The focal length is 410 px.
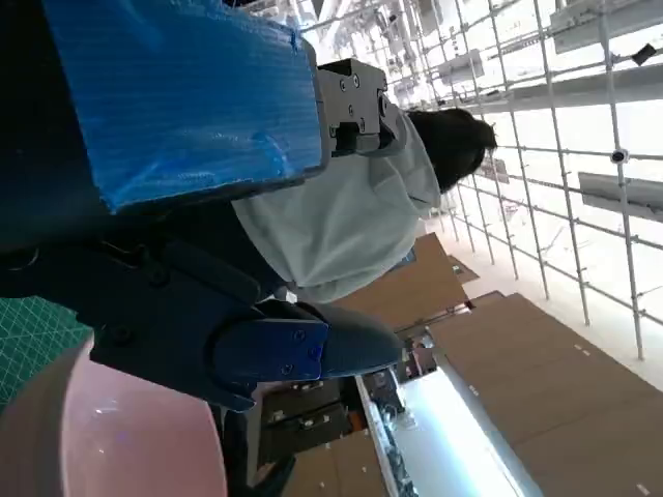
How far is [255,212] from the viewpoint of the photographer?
0.794 m

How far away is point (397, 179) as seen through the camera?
29.00 inches

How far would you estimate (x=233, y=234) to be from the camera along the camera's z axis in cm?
83.0

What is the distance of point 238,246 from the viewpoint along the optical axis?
2.750ft

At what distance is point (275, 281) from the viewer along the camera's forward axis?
88.0cm

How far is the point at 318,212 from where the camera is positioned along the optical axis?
78.5 cm
